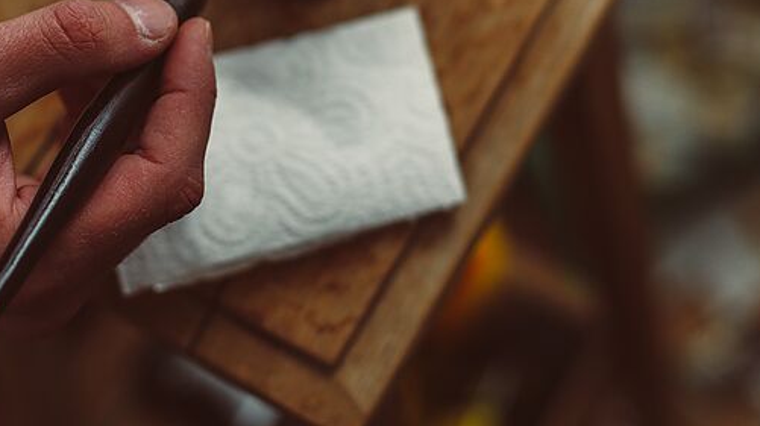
Give the 3D distance separating the white paper napkin at x=310, y=150 and the table leg at x=615, y=228. In cm, please. Reply in plain English. Answer: That's roughly 22.6 cm.
For this image, determine the depth of pixel x=18, y=372. In cm, please. Reply in plain English. Answer: I'd estimate 100.0 cm.
I want to know how far the white paper napkin is from the camera. In cm, please. Reply in plain English. Answer: That's 61.5 cm.
camera distance: the table leg less than pixel x=522, y=34? Answer: nope
